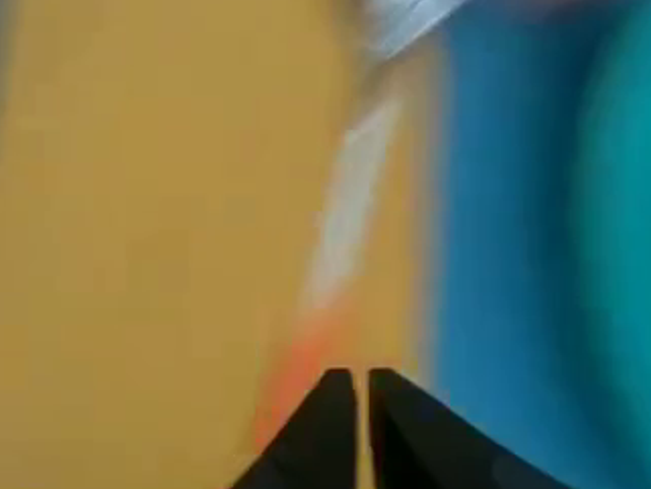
i need the depth for pixel (637, 78)
Answer in millimeters. Leave out the unit.
226
Camera-to-pixel (169, 358) range (millimeters)? Leave out the unit.
155
Give me the range from the camera to pixel (479, 425). Answer in millimeters. Leave out the unit.
206
Is it the case that pixel (341, 447) lies farther from the camera than pixel (278, 376)?
Nope
I want to know how far pixel (270, 356) is from the camera. Answer in millimeters. Leave out the unit.
169
Report the point-to-point distance between pixel (278, 376) and pixel (126, 65). Answer in millimeters. Leave out the unit.
85
